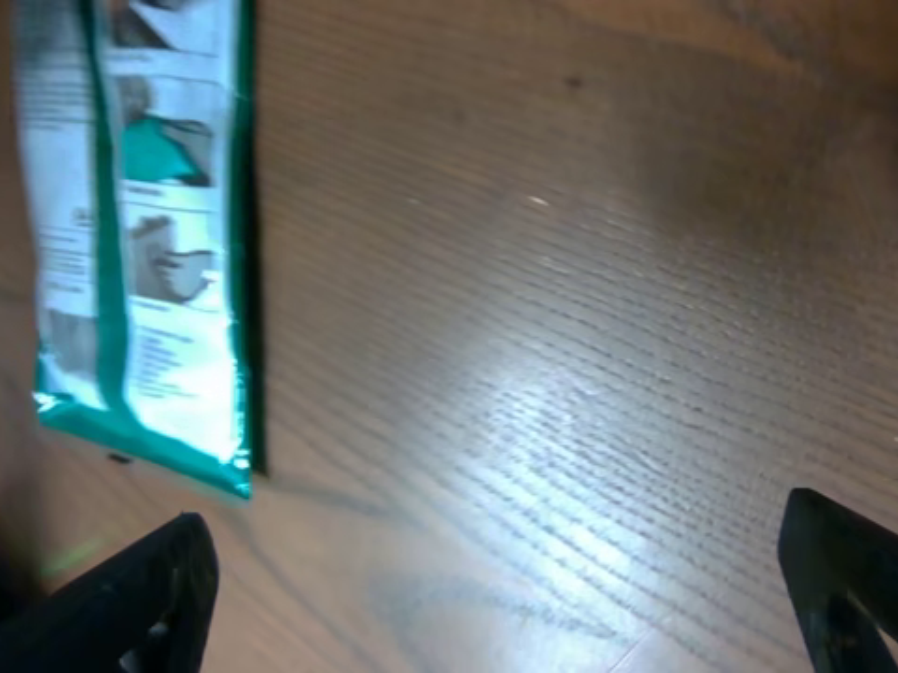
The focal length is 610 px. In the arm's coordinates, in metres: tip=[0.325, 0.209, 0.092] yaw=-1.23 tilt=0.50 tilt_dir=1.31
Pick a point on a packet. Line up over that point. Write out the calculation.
Packet: pixel (133, 66)
Going straight down, the gripper lands at: (621, 400)
Offset right in the picture ≈ -0.178 m
Offset up in the picture ≈ 0.111 m
Picture right, in the arm's axes = (cos(yaw), sin(yaw)) = (cos(-1.23), sin(-1.23)) = (0.334, -0.942)
Picture up, in the arm's axes = (-sin(yaw), cos(yaw)) = (0.942, 0.334)
Move = offset right · picture right + offset up · picture up = -0.178 · (0.334, -0.942) + 0.111 · (0.942, 0.334) = (0.045, 0.205) m
Goal = tip + move = (0.325, 0.209) + (0.045, 0.205) = (0.370, 0.414) m
Distance to move = √(0.045² + 0.205²) = 0.210 m
Lined up already (within 0.02 m)? 0.210 ≥ 0.02, so no
